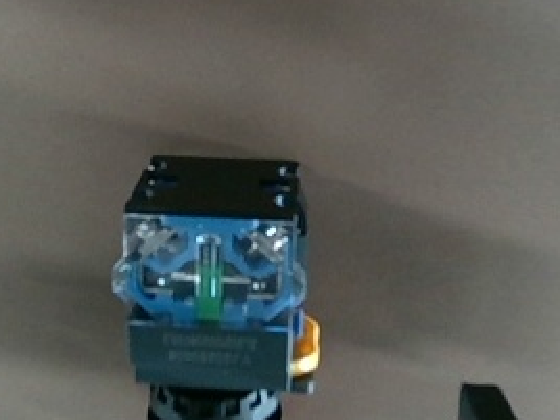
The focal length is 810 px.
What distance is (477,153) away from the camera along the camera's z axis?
0.170 m

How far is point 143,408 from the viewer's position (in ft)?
0.673

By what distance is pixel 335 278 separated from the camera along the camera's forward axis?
0.611 feet

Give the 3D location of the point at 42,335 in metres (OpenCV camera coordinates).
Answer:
(-0.056, 0.029, 0.196)

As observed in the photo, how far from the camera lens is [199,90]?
0.167 meters

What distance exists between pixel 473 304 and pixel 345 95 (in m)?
0.058

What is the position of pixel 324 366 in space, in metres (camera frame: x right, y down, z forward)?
(0.011, 0.037, 0.197)

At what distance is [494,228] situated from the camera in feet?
0.585

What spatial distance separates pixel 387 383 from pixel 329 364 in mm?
15

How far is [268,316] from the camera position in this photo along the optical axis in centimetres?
15.9

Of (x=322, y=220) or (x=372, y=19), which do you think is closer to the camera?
(x=372, y=19)

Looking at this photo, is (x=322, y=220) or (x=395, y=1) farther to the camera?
(x=322, y=220)

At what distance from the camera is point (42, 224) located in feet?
0.601

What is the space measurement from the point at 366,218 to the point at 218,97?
1.66 inches

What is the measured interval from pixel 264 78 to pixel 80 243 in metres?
0.058

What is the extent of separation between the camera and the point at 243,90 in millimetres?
167

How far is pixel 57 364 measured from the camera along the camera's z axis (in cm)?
20.0

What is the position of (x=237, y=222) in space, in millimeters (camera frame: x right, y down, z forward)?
(-8, 2, 151)
